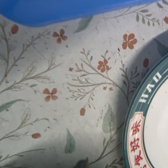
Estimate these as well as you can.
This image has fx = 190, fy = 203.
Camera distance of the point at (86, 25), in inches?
7.2
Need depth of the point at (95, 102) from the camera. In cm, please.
20.4
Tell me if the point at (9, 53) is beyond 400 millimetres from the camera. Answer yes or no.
no
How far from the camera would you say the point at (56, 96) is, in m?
0.202
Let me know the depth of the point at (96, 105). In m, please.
0.205
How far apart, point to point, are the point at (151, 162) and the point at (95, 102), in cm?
9.5
